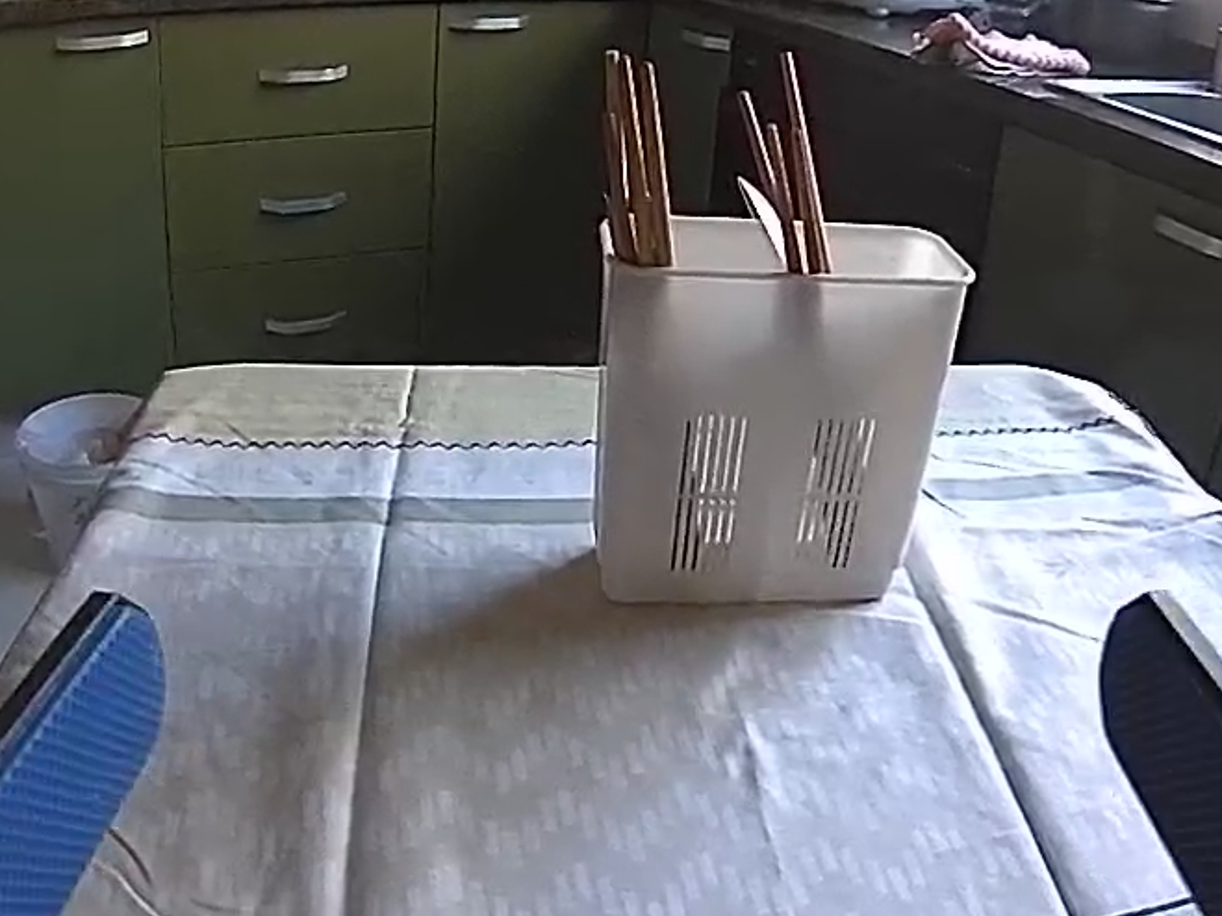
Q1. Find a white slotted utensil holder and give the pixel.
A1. (777, 412)

